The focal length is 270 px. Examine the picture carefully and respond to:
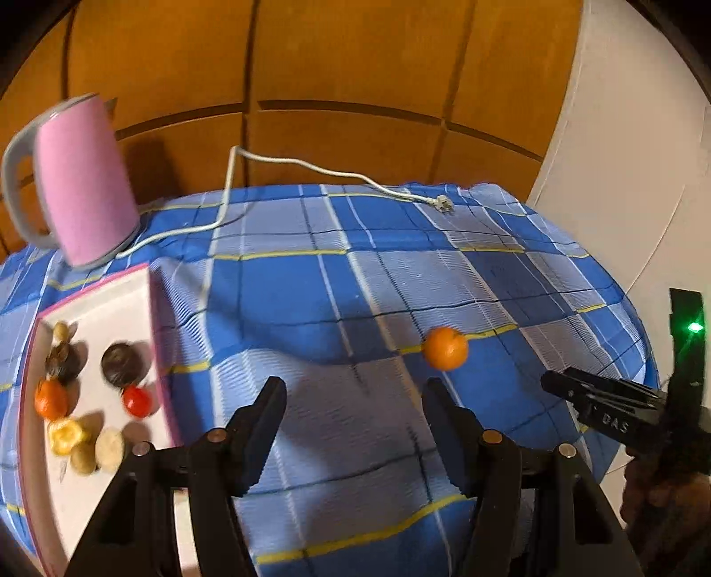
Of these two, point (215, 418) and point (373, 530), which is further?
point (215, 418)

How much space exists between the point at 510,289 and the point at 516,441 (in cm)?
23.1

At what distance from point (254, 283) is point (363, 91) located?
1.290 ft

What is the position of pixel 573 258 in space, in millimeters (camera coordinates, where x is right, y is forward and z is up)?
(516, 480, 119)

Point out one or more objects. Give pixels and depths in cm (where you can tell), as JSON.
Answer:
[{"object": "red tomato", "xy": [137, 402], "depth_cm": 14.4}, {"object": "pink-rimmed white tray", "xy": [133, 302], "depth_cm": 22.6}, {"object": "dark round fruit", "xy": [120, 363]}, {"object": "pink electric kettle", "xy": [80, 178]}]

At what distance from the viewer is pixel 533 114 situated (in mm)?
447

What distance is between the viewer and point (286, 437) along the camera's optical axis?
17.0 cm

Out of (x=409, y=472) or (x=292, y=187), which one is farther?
(x=292, y=187)

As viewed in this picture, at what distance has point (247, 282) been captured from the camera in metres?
0.277

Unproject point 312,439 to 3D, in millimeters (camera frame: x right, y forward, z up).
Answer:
(-28, 171, -89)

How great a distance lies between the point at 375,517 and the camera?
5.52 inches

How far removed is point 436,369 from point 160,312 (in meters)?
0.274

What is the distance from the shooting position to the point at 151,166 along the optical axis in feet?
1.131

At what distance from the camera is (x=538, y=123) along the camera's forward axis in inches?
18.48

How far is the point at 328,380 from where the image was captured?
210 mm

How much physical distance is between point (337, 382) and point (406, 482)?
9.6 cm

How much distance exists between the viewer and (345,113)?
0.401m

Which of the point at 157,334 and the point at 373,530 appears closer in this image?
the point at 373,530
